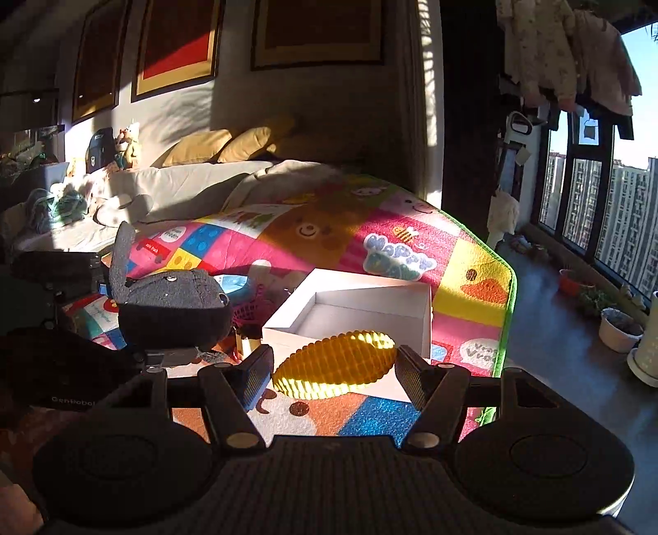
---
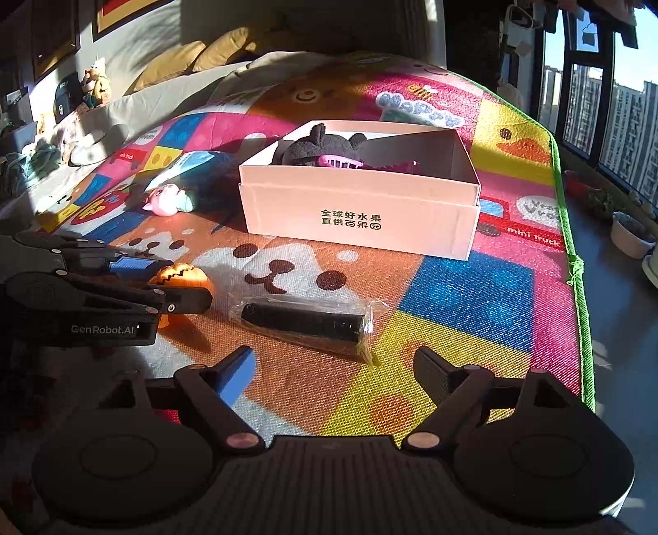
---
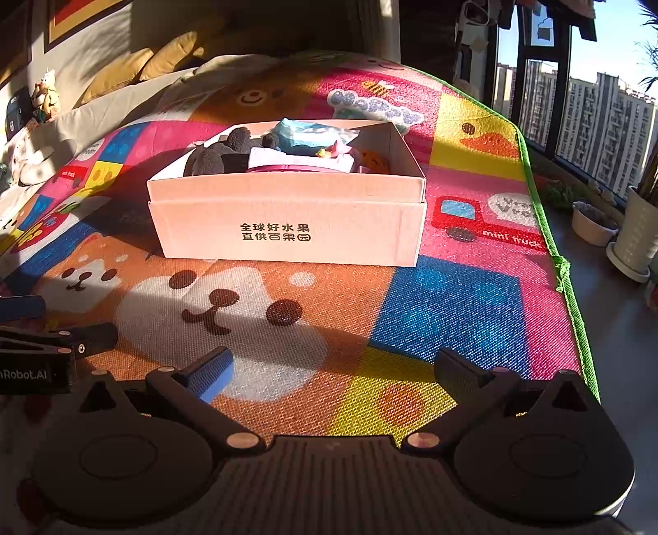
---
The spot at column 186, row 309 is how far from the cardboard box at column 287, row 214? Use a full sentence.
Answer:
Going straight from the cardboard box at column 287, row 214 to the spot at column 186, row 309 covers 0.3 feet.
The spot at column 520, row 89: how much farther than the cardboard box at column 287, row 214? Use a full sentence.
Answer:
From the camera, the spot at column 520, row 89 is more distant than the cardboard box at column 287, row 214 by 6.6 feet.
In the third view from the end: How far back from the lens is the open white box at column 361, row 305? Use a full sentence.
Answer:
From the lens, the open white box at column 361, row 305 is about 1.7 feet away.
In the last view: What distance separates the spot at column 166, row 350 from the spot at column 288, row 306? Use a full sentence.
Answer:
The actual distance between the spot at column 166, row 350 and the spot at column 288, row 306 is close to 0.3 feet.
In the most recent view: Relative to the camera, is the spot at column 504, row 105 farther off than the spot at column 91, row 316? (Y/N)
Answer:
Y
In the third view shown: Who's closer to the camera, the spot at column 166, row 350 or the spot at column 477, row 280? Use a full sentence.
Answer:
In the comparison between the spot at column 166, row 350 and the spot at column 477, row 280, the closer to the camera is the spot at column 166, row 350.
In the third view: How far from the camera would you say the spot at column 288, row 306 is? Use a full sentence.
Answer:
The camera sees the spot at column 288, row 306 at a depth of 0.6 feet.
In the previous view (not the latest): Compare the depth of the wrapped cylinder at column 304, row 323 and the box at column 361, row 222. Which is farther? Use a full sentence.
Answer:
Of the pair the wrapped cylinder at column 304, row 323 and the box at column 361, row 222, the one farther out is the box.
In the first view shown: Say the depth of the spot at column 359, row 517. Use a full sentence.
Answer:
The image puts the spot at column 359, row 517 at a depth of 0.1 feet.
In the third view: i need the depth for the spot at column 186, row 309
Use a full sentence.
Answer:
The camera sees the spot at column 186, row 309 at a depth of 0.6 feet.
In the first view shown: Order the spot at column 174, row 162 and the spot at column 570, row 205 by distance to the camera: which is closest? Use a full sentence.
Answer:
Between the spot at column 174, row 162 and the spot at column 570, row 205, the one more in the foreground is the spot at column 174, row 162.
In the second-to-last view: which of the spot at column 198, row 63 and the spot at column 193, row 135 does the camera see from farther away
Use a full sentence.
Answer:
Of the spot at column 198, row 63 and the spot at column 193, row 135, the one sitting further away is the spot at column 198, row 63.
